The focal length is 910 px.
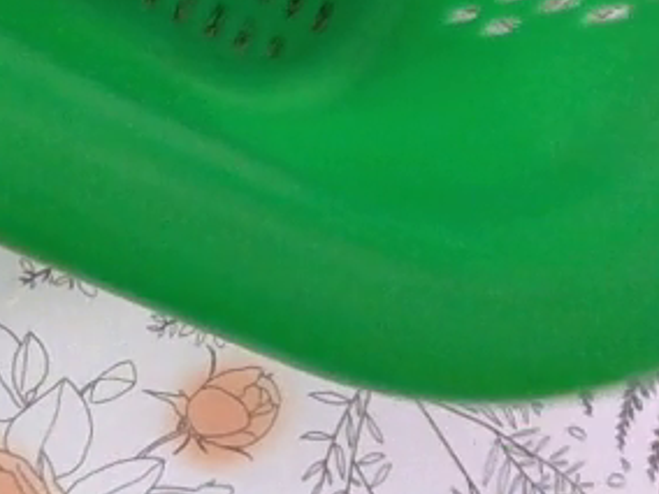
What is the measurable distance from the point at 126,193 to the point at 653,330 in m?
0.061

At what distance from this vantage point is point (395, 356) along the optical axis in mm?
94

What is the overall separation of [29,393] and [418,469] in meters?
0.084

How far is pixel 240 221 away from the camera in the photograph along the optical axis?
0.086 meters

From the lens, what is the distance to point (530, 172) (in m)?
0.122

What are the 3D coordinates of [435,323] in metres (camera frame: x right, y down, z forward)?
(0.011, 0.008, 0.095)

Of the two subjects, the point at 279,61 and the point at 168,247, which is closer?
the point at 168,247

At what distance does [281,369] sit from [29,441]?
0.167 ft

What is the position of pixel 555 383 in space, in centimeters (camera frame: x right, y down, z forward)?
(2.4, 1.5, 10.1)

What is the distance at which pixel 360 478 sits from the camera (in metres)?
0.197

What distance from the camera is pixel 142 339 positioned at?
6.95 inches

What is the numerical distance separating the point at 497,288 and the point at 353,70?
95mm

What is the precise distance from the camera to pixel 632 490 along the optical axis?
0.740 ft

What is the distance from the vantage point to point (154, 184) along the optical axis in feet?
0.269

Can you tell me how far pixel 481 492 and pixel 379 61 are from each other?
0.324 ft

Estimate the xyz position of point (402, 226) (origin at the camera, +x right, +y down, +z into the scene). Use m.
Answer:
(0.008, -0.002, 0.098)

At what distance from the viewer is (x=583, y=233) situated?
107 millimetres

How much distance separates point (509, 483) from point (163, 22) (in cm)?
12.7

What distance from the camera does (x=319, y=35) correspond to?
0.184 m

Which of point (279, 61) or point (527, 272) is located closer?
point (527, 272)
